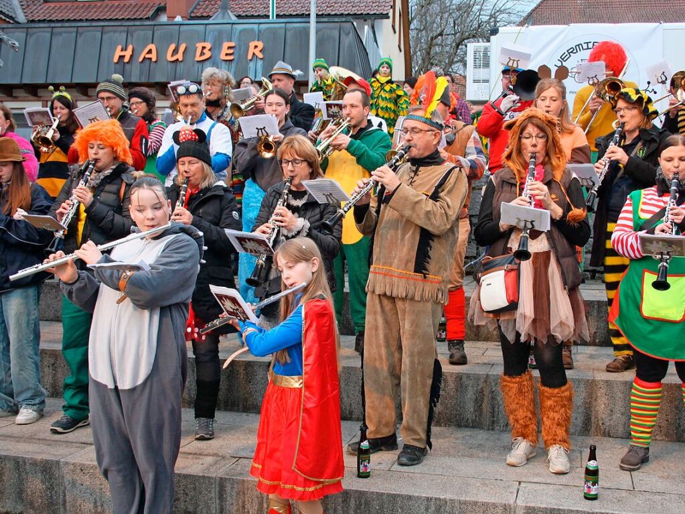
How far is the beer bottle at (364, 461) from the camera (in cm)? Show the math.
Edge pixels: (365, 439), (365, 478)
Actual size ≈ 21.6 cm
Size in pixels = 478 − 439 = 39 px
Focal length ≈ 780 px
Distance = focal length × actual size ÷ size in pixels = 780 × 21.6 ÷ 39 = 432.0 cm
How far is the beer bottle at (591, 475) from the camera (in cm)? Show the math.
Edge pixels: (593, 444), (590, 500)
Actual size ≈ 28.4 cm
Size in pixels = √((593 − 590)² + (500 − 444)²) = 56 px
Distance = focal length × actual size ÷ size in pixels = 780 × 28.4 ÷ 56 = 395.6 cm
